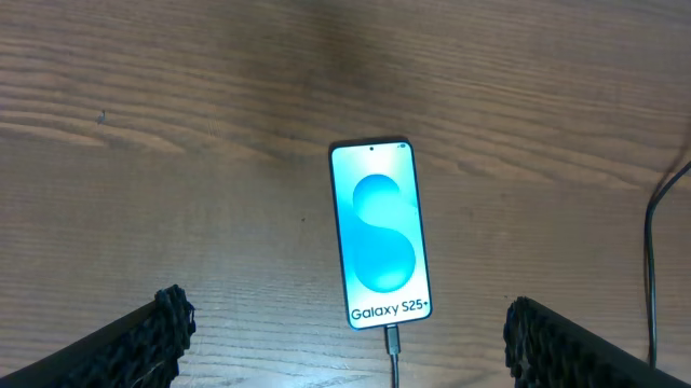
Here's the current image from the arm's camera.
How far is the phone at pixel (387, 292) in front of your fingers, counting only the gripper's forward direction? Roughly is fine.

Roughly 0.16 m.

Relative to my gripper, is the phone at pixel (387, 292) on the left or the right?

Right.

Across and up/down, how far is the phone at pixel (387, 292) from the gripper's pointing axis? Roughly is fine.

0.03 m right, 0.14 m down.

